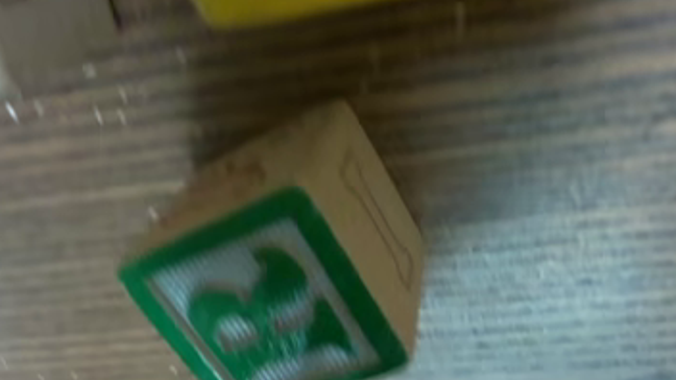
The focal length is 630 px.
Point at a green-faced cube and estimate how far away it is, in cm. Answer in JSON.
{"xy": [271, 277], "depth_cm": 7.7}
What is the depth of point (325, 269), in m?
0.08
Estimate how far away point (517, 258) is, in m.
0.10
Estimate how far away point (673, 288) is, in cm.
10.4
